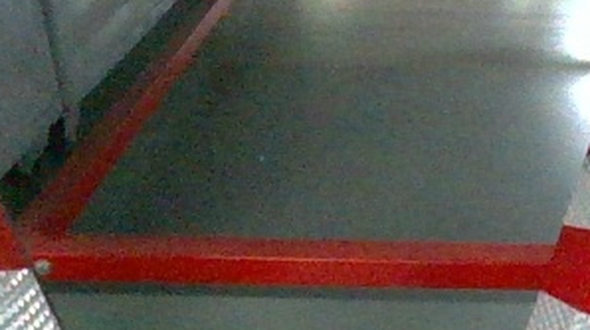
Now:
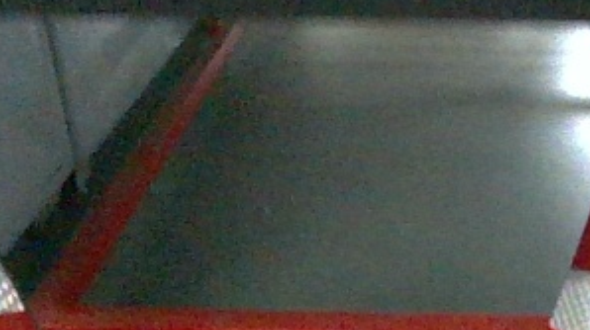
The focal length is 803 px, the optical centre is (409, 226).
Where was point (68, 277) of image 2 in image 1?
[52, 207]
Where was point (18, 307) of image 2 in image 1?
out of view
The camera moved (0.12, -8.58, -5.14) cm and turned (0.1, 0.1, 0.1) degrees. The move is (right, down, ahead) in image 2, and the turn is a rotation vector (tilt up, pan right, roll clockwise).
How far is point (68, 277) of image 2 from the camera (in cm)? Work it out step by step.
Match in image 1: (52, 207)
Lens distortion: small
Corrected for the turn = (52, 207) rotated by (-0.1, -0.1, -0.1) degrees = (50, 209)
Disparity in y = 209 - 277 = -68 px
Pixels from centre = 209 - 226 = -17 px
Depth = (focal length × move down - pixels from centre × move ahead) / disparity = (803 × (-8.58) - (-17) × (-5.14)) / (-68) = (-6889.74 - 87.38) / (-68) = -6977.12 / (-68) = 102.6 cm
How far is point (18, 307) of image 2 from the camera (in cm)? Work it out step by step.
Match in image 1: out of view, so can't triangulate
Depth by eye ≈ 58.8 cm
